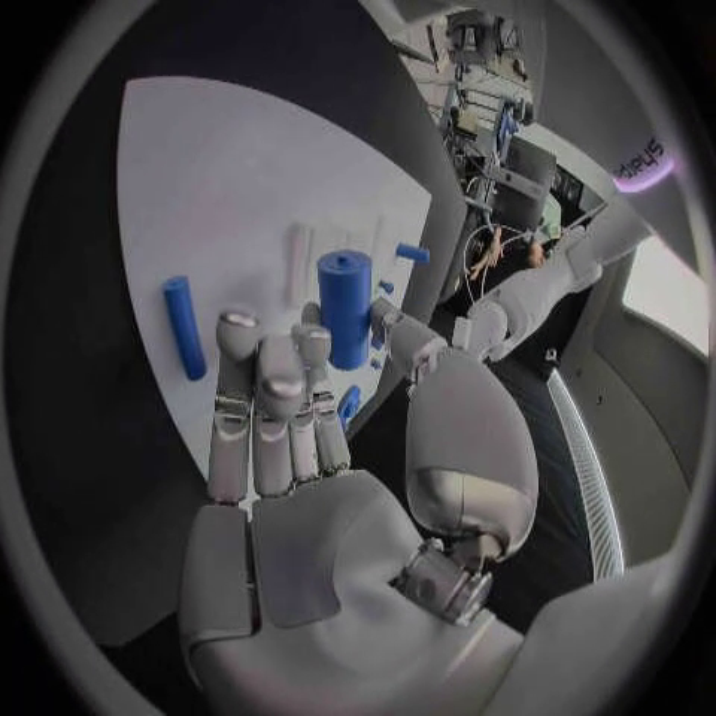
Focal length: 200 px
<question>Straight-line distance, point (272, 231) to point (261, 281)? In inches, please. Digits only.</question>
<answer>1.1</answer>
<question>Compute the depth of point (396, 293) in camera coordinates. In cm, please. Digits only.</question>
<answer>32.9</answer>
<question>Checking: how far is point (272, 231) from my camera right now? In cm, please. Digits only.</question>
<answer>11.8</answer>
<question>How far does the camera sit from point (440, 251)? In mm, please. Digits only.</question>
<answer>470</answer>
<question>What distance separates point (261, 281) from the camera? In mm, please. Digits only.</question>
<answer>129</answer>
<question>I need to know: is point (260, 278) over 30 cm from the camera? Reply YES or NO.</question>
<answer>NO</answer>
